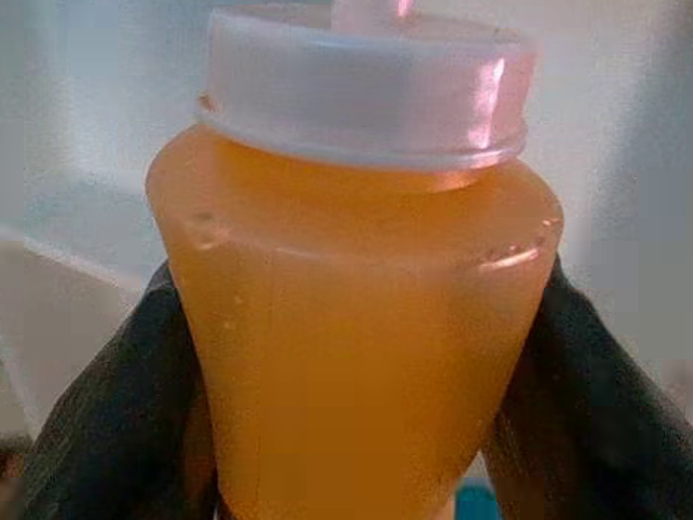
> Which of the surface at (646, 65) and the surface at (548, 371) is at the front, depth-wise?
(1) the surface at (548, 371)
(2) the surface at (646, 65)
(1)
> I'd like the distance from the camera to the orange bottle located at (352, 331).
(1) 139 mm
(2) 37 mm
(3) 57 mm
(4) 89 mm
(3)
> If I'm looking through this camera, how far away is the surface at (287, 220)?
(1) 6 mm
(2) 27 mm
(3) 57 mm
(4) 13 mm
(3)
